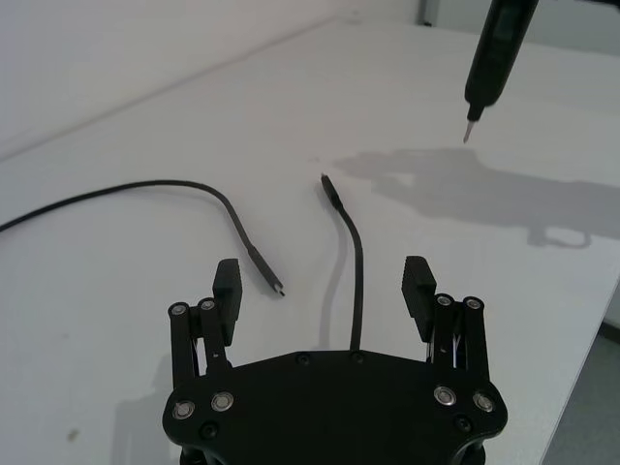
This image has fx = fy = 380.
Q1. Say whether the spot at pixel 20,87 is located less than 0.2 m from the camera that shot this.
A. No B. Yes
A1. A.

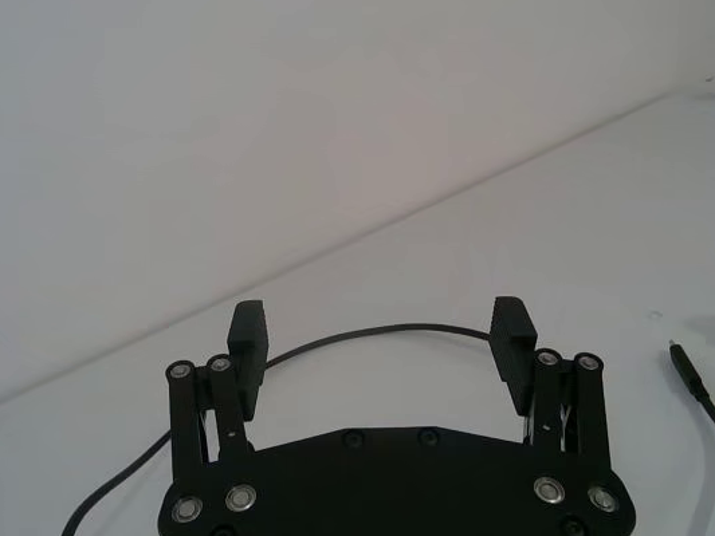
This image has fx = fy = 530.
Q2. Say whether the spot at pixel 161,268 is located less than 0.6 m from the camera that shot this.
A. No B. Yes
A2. B.

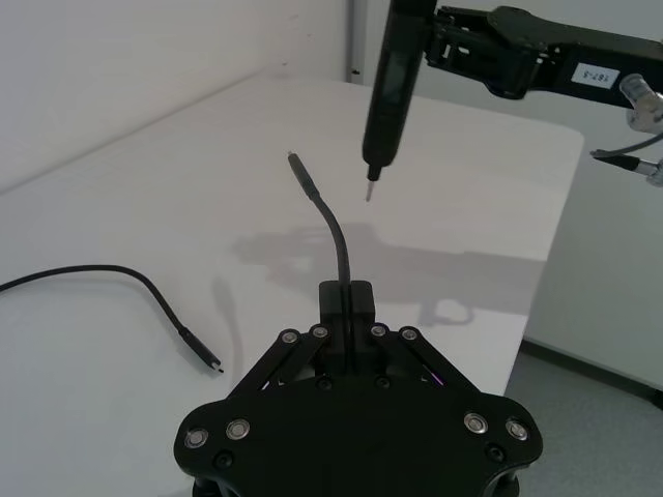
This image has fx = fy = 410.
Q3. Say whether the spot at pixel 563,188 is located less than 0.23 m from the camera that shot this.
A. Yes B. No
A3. B.

